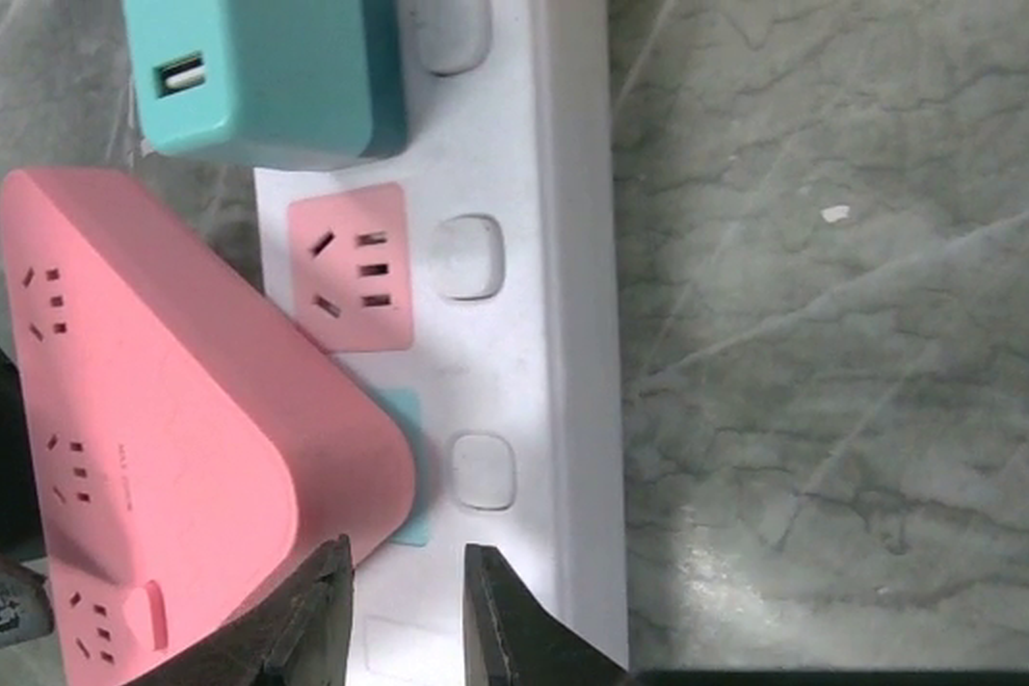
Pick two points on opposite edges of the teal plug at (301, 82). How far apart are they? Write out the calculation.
Actual size ≈ 4.7 cm
Endpoints: (135, 82), (401, 82)
Apparent size = 401 − 135 = 266 px
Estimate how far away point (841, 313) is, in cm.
15.1
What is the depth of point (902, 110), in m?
0.140
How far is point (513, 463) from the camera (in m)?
0.161
